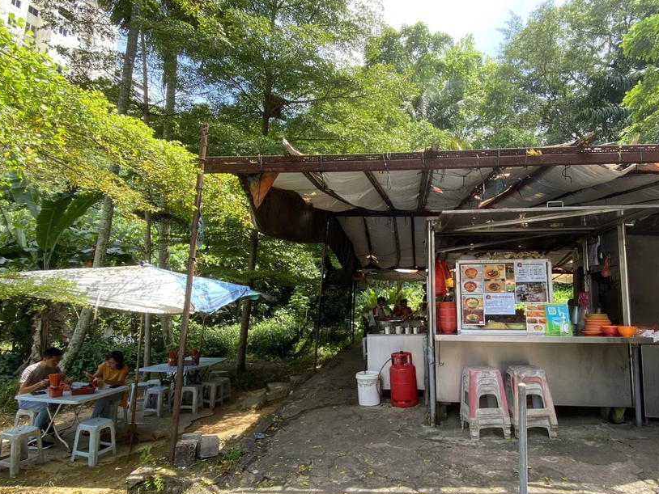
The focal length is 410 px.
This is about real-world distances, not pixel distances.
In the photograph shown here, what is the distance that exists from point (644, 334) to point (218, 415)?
674cm

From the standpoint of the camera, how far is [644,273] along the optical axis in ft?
19.3

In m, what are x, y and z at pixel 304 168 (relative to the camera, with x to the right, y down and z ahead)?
(-0.23, -0.79, 4.30)

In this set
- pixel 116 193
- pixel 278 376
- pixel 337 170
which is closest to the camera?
pixel 337 170

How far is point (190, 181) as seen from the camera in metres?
6.98

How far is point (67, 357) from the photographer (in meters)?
9.24

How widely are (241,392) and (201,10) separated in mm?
8216

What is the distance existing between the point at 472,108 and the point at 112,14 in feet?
70.4

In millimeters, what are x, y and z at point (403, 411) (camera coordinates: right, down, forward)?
(1046, 2308, 5519)

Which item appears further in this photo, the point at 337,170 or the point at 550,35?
the point at 550,35

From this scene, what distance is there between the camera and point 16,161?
5199mm

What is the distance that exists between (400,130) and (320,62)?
382 centimetres

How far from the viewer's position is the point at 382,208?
6.55 meters

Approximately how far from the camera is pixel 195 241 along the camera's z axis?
4468 millimetres

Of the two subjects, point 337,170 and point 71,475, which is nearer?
point 337,170

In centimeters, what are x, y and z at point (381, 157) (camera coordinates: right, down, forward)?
(55, -90, 421)

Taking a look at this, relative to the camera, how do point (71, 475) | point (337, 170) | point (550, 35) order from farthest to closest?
point (550, 35) → point (71, 475) → point (337, 170)

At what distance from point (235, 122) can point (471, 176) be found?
7121 mm

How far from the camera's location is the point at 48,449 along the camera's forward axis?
6.35 m

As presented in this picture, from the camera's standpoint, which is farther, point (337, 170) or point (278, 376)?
point (278, 376)

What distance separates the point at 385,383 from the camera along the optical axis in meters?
6.29

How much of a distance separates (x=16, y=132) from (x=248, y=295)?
4.80 meters

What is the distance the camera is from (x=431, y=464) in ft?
12.3
